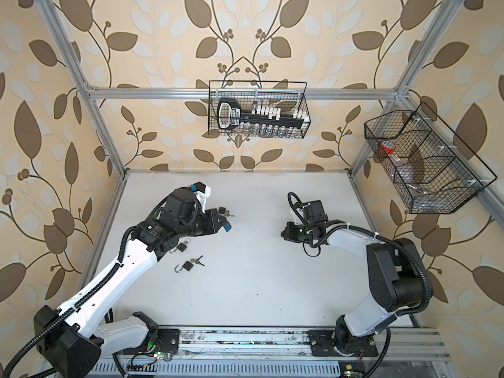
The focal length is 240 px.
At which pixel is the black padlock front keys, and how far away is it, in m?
(188, 265), 0.915 m
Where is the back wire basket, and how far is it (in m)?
(237, 109), 0.840 m
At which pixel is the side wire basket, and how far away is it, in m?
(430, 179), 0.759 m
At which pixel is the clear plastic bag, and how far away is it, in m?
(423, 200), 0.648 m
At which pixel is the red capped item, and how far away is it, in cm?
(386, 146), 89.2 cm
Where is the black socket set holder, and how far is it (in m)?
(230, 114), 0.858 m
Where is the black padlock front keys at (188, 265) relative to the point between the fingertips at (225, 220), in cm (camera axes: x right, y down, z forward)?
-13.9, 18.9, 18.0
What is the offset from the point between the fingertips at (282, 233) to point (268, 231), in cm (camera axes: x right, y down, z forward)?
-5.1, -0.5, 2.8
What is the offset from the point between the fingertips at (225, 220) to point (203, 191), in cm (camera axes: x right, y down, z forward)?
-6.3, -8.8, -5.5
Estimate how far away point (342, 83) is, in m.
0.92
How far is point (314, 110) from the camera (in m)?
1.00
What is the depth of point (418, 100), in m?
0.86
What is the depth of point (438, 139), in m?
0.73
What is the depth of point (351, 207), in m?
1.09
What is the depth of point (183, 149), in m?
1.17
